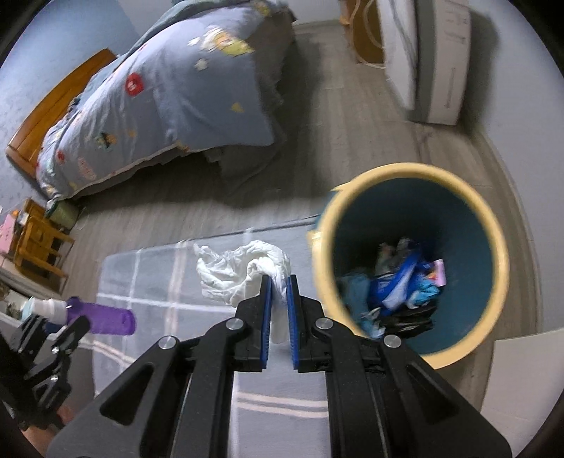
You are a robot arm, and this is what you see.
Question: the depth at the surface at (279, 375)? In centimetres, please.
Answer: 21.3 cm

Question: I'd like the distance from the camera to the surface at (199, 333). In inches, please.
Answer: 10.5 in

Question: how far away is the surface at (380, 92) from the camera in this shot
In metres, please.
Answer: 0.752 m

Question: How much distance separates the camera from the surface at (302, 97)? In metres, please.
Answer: 0.860 m

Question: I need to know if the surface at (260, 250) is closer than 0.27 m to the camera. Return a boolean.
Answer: True

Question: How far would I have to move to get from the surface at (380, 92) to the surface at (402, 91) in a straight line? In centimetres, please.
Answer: 17.3 cm

